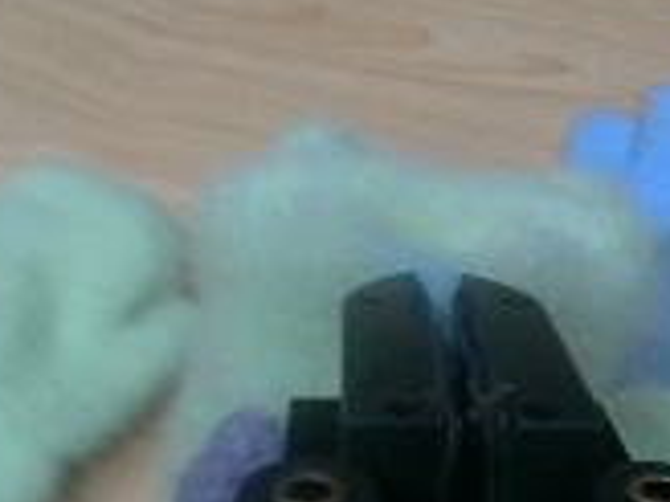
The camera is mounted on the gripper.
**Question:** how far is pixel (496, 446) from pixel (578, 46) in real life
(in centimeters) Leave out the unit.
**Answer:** 26.3

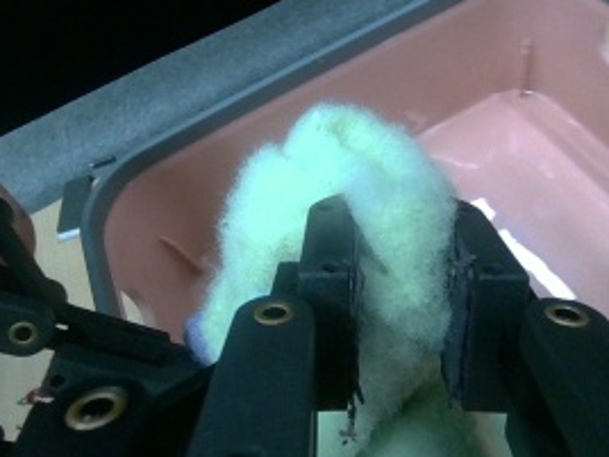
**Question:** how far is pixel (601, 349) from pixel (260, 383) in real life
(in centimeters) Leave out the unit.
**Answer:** 4.3

